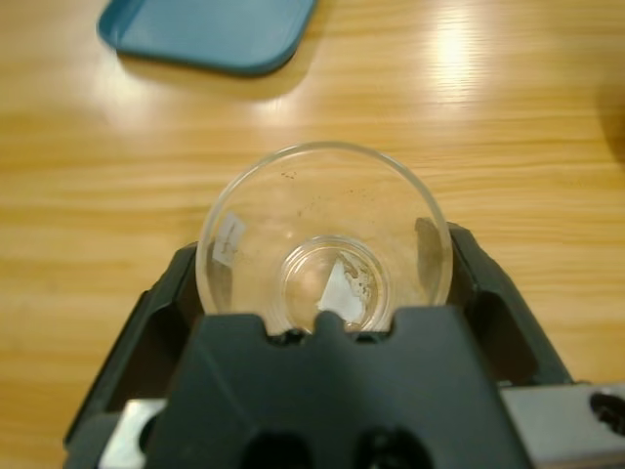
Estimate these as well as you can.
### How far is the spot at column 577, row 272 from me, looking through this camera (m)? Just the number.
0.155

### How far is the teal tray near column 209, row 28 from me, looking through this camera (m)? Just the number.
0.225

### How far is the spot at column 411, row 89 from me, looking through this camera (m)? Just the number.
0.197

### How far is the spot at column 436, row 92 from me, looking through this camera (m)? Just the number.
0.195

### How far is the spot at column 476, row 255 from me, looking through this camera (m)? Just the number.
0.092

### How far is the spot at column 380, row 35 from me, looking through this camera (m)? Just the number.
0.213

